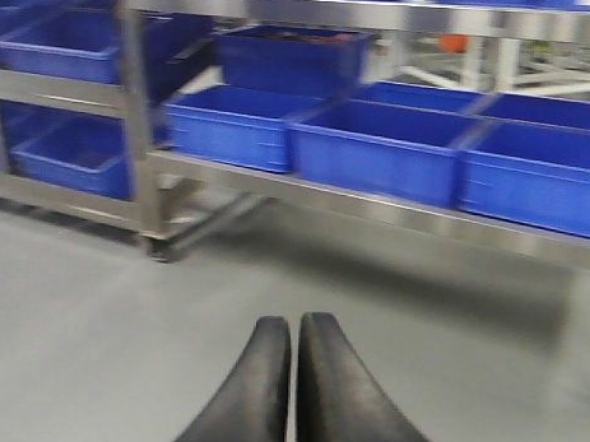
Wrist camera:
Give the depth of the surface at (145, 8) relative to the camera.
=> 176.3 centimeters
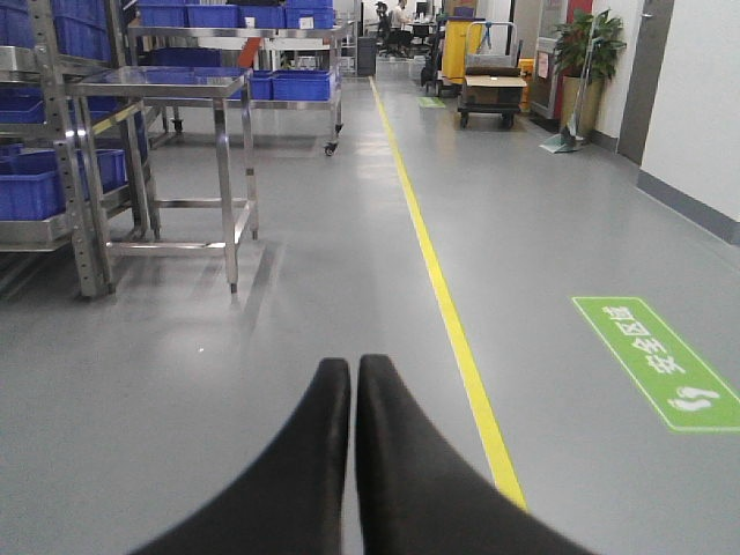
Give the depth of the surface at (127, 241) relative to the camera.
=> 253.5 centimeters
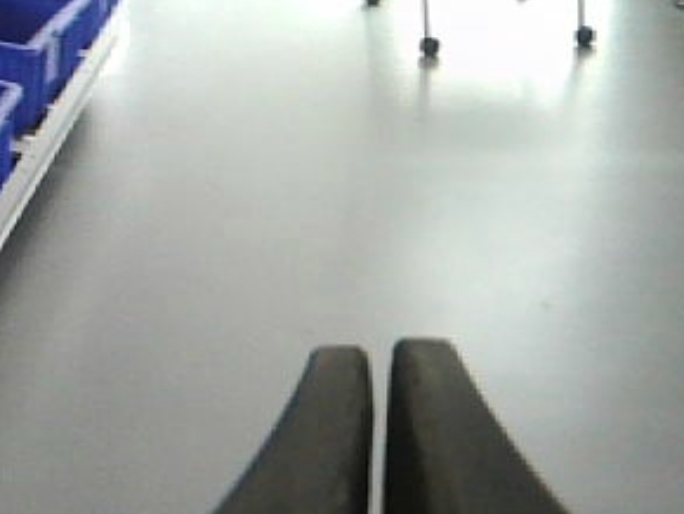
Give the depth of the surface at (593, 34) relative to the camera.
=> 311.8 centimeters
